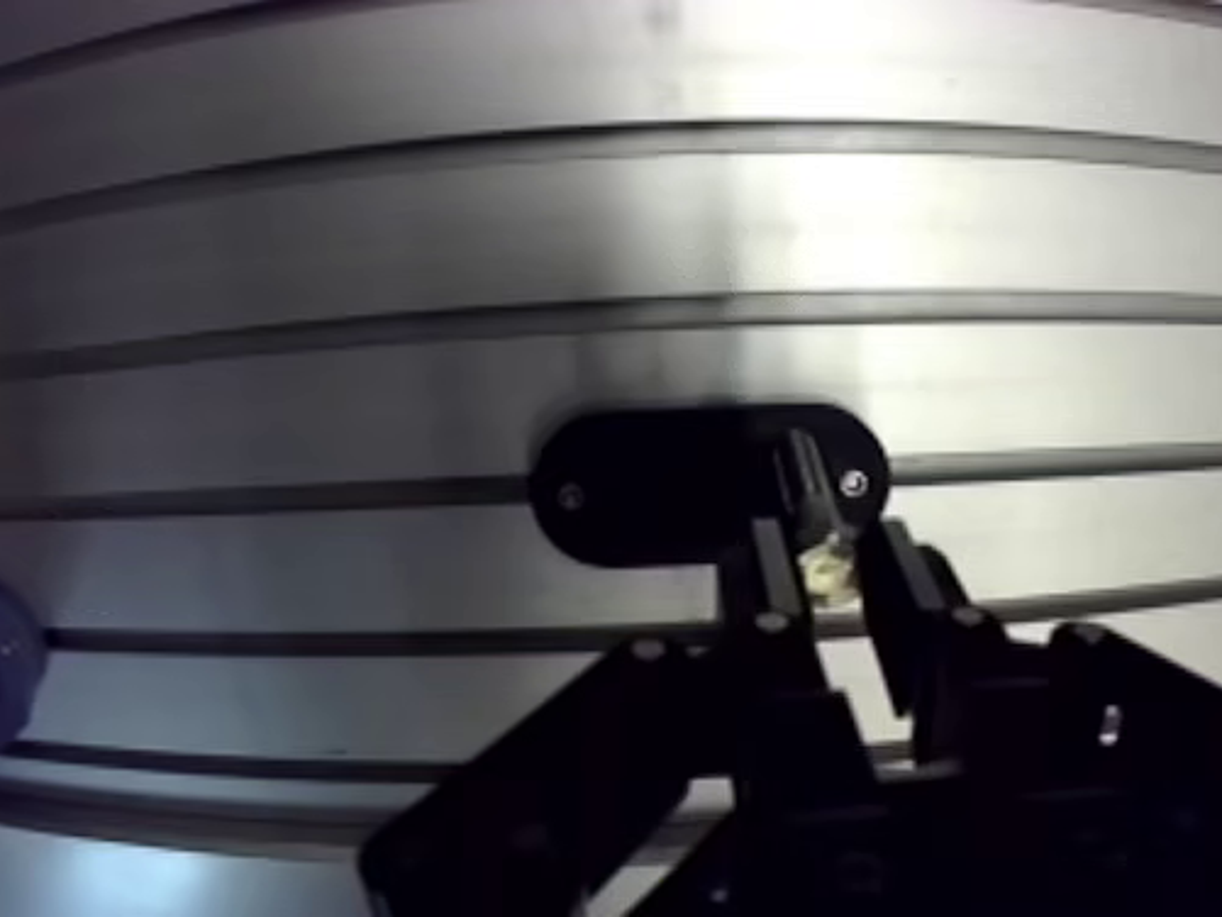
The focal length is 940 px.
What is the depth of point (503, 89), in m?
0.24
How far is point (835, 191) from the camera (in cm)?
25.5
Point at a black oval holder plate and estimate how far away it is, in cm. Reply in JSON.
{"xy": [654, 476], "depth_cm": 26.5}
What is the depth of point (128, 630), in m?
0.29
